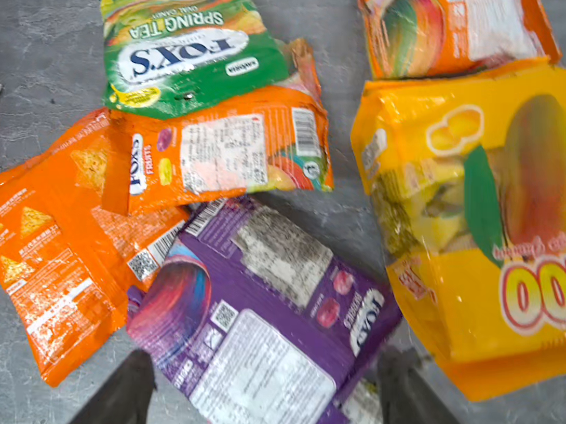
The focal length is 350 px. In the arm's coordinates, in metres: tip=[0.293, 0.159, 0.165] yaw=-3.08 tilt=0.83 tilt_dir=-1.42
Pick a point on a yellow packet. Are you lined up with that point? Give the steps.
Yellow packet: pixel (544, 281)
Spot straight below the gripper: (276, 338)
Error right in the image ≈ 0.137 m
Error up in the image ≈ 0.026 m
Image right, in the arm's axes = (cos(yaw), sin(yaw)) = (cos(-3.08), sin(-3.08)) = (-0.998, -0.062)
Image up, in the arm's axes = (-sin(yaw), cos(yaw)) = (0.062, -0.998)
Move = error right × image right + error up × image up = 0.137 × (-0.998, -0.062) + 0.026 × (0.062, -0.998) = (-0.135, -0.034) m
New position = tip + move = (0.293, 0.159) + (-0.135, -0.034) = (0.158, 0.125) m
Length of the move = √((-0.135)² + (-0.034)²) = 0.139 m
Lined up (within 0.02 m)? 0.139 ≥ 0.02, so no
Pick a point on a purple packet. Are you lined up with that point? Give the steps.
Purple packet: pixel (264, 325)
Spot straight below the gripper: (276, 338)
Error right in the image ≈ -0.008 m
Error up in the image ≈ 0.006 m
Image right, in the arm's axes = (cos(yaw), sin(yaw)) = (cos(-3.08), sin(-3.08)) = (-0.998, -0.062)
Image up, in the arm's axes = (-sin(yaw), cos(yaw)) = (0.062, -0.998)
Move = error right × image right + error up × image up = -0.008 × (-0.998, -0.062) + 0.006 × (0.062, -0.998) = (0.008, -0.005) m
New position = tip + move = (0.293, 0.159) + (0.008, -0.005) = (0.301, 0.154) m
Length of the move = √(0.008² + (-0.005)²) = 0.009 m
Lined up (within 0.02 m)? 0.009 < 0.02, so yes
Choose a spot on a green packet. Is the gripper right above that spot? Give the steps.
Green packet: pixel (191, 50)
Spot straight below the gripper: (276, 338)
Error right in the image ≈ -0.060 m
Error up in the image ≈ 0.184 m
Image right, in the arm's axes = (cos(yaw), sin(yaw)) = (cos(-3.08), sin(-3.08)) = (-0.998, -0.062)
Image up, in the arm's axes = (-sin(yaw), cos(yaw)) = (0.062, -0.998)
Move = error right × image right + error up × image up = -0.060 × (-0.998, -0.062) + 0.184 × (0.062, -0.998) = (0.071, -0.180) m
New position = tip + move = (0.293, 0.159) + (0.071, -0.180) = (0.364, -0.021) m
Length of the move = √(0.071² + (-0.180)²) = 0.193 m
Lined up (within 0.02 m)? 0.193 ≥ 0.02, so no
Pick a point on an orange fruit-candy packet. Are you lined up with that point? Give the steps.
Orange fruit-candy packet: pixel (450, 7)
Spot straight below the gripper: (276, 338)
Error right in the image ≈ 0.132 m
Error up in the image ≈ 0.209 m
Image right, in the arm's axes = (cos(yaw), sin(yaw)) = (cos(-3.08), sin(-3.08)) = (-0.998, -0.062)
Image up, in the arm's axes = (-sin(yaw), cos(yaw)) = (0.062, -0.998)
Move = error right × image right + error up × image up = 0.132 × (-0.998, -0.062) + 0.209 × (0.062, -0.998) = (-0.119, -0.217) m
New position = tip + move = (0.293, 0.159) + (-0.119, -0.217) = (0.174, -0.058) m
Length of the move = √((-0.119)² + (-0.217)²) = 0.247 m
Lined up (within 0.02 m)? 0.247 ≥ 0.02, so no
